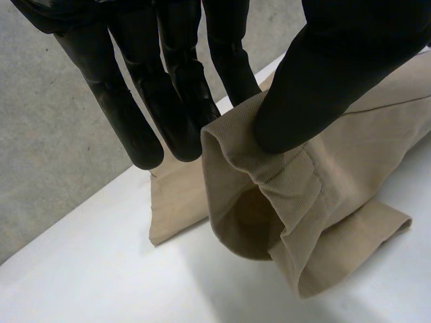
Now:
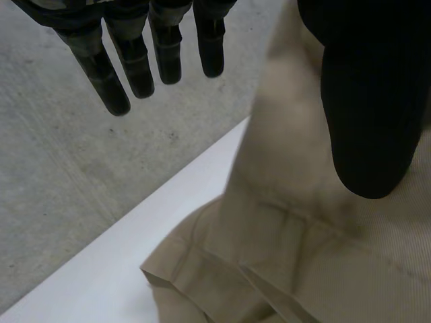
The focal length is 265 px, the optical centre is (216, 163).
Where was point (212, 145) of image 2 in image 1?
[256, 74]
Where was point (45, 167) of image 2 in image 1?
[133, 89]
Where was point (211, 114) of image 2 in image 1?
[259, 44]
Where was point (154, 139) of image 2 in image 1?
[208, 68]
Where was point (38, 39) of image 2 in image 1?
out of view
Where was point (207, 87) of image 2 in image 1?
[258, 17]
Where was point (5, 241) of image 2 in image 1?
[115, 136]
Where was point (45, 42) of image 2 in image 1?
out of view
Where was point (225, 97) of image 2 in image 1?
[275, 26]
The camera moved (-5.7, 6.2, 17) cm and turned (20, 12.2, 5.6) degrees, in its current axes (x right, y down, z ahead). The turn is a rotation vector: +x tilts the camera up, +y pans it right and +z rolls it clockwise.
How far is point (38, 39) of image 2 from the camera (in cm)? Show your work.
Match in image 1: out of view, so can't triangulate
Depth ≈ 45.9 cm
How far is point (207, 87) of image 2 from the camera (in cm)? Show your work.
Match in image 1: (258, 17)
Lens distortion: small
Without the rotation = (258, 17) rotated by (-20, -12.2, -5.6) degrees = (191, 122)
Disparity in y = 122 − 87 = 35 px
Pixels from centre = 122 − 163 = -41 px
Depth = (focal length × move down − pixels from centre × move ahead) / disparity = (265 × 6.2 − (-41) × 17) / 35 = (1643 − (-697)) / 35 = 2340 / 35 = 66.9 cm
